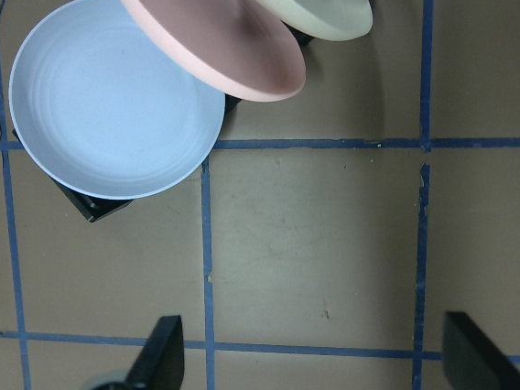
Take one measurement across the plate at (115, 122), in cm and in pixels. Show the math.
Real size ≈ 19.7 cm
Opposite edges: (28, 35), (183, 178)
Apparent size = √((183 − 28)² + (178 − 35)²) = 211 px
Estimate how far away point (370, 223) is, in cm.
46.3
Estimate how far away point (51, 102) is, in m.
0.43
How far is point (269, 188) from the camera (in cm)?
47.1
